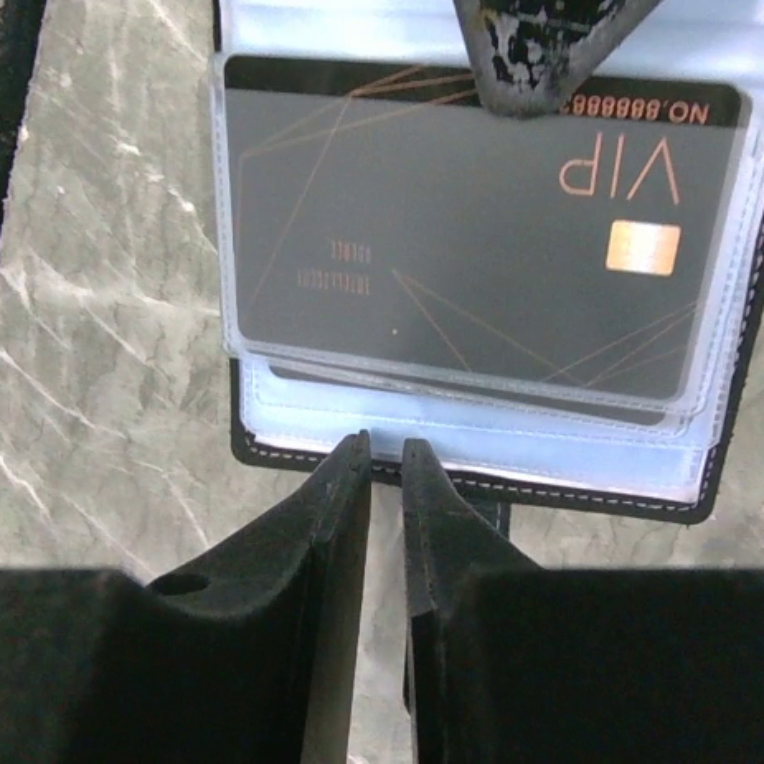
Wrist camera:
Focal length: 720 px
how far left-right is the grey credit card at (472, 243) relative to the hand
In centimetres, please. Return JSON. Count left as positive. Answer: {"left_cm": -1.7}
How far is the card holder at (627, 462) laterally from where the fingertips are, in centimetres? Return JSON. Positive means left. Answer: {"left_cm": -4.9}
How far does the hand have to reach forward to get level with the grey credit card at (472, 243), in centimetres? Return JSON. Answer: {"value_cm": 1.7}
